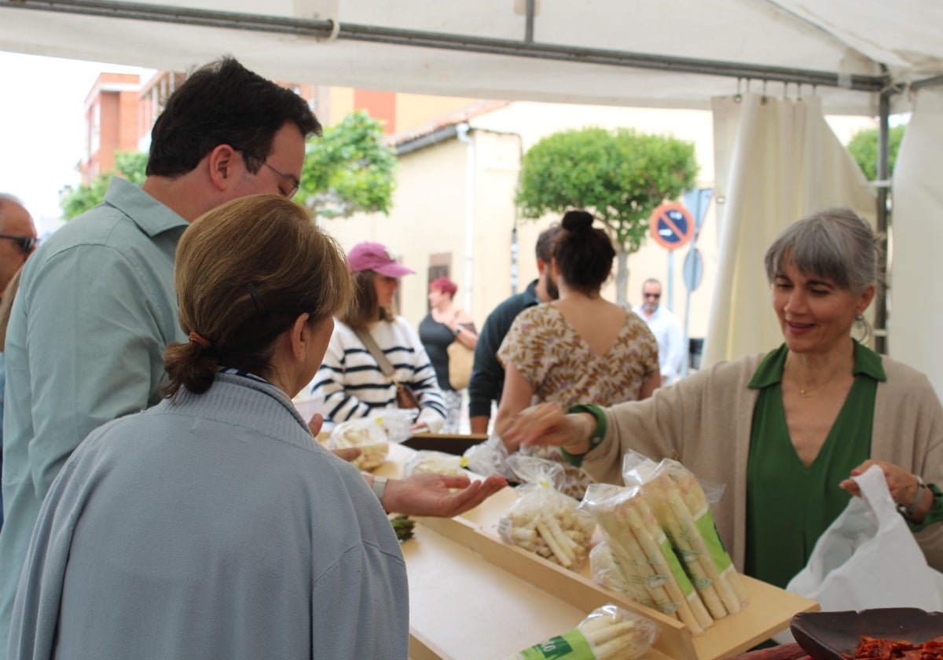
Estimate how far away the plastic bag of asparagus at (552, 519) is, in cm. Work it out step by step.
Endpoints: (546, 459), (547, 559)
Real span ≈ 25.4 cm
Span in the image = √((547 - 546)² + (559 - 459)²) = 100 px
Focal length ≈ 800 px
Distance = focal length · real span / span in the image = 800 · 25.4 / 100 = 203.2 cm
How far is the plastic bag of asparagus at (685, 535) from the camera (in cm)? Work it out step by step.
Endpoints: (633, 451), (738, 612)
Real span ≈ 42.0 cm
Span in the image = √((738 - 633)² + (612 - 451)²) = 192 px
Distance = focal length · real span / span in the image = 800 · 42.0 / 192 = 175.0 cm
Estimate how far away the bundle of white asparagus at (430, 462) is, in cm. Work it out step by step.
Endpoints: (402, 471), (465, 470)
Real span ≈ 22.8 cm
Span in the image = √((465 - 402)² + (471 - 470)²) = 63 px
Distance = focal length · real span / span in the image = 800 · 22.8 / 63 = 289.5 cm
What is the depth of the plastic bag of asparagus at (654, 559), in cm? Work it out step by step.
Endpoints: (609, 484), (692, 633)
Real span ≈ 35.4 cm
Span in the image = √((692 - 609)² + (633 - 484)²) = 171 px
Distance = focal length · real span / span in the image = 800 · 35.4 / 171 = 165.6 cm
